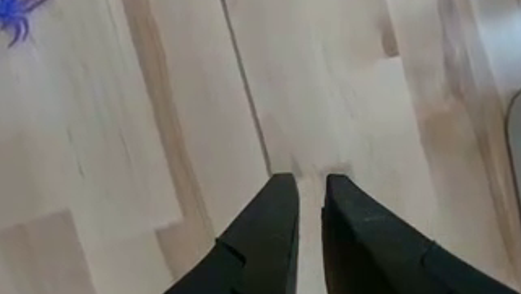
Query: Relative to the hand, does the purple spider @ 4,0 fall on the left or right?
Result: Left, that's it.
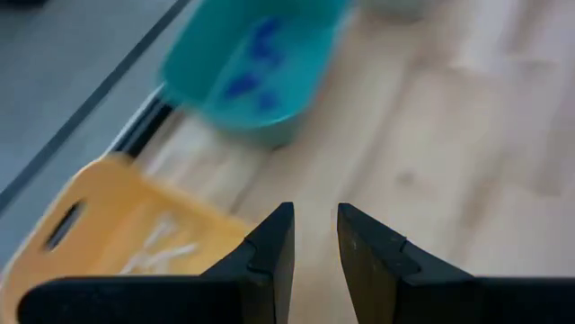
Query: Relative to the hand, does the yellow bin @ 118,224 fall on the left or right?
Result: Left, that's it.
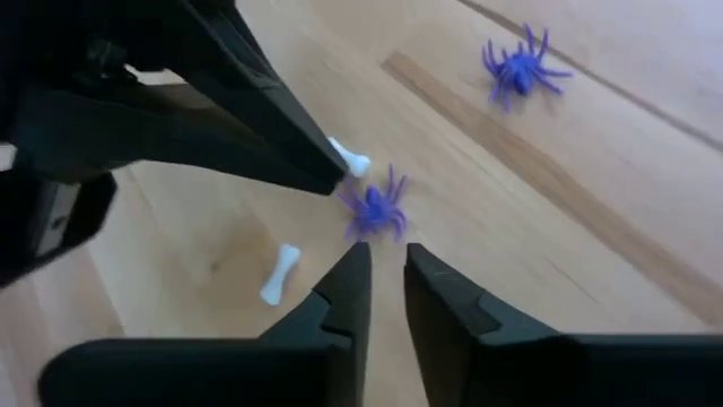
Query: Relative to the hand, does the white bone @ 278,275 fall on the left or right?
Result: Left, that's it.
